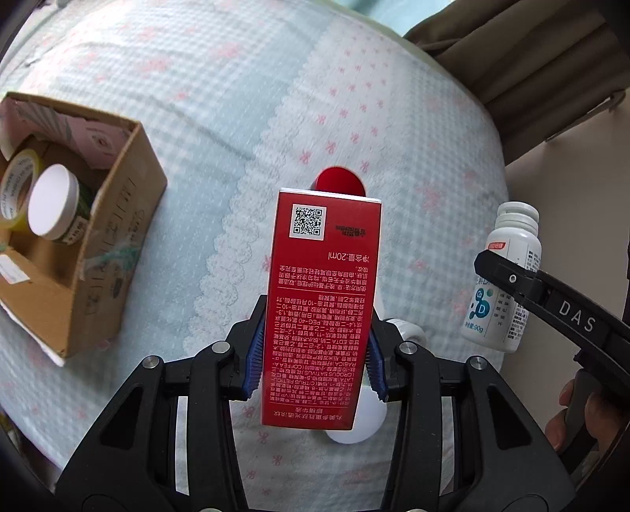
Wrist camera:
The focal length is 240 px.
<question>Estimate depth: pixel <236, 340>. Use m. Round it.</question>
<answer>0.08 m.</answer>
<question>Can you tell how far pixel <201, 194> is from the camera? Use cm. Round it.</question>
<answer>22 cm.</answer>
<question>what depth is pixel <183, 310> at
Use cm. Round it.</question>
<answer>20 cm.</answer>
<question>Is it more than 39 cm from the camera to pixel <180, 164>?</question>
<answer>No.</answer>
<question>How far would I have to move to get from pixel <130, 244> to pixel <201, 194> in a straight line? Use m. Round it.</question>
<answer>0.09 m.</answer>
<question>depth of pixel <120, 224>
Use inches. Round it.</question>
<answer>6 in.</answer>
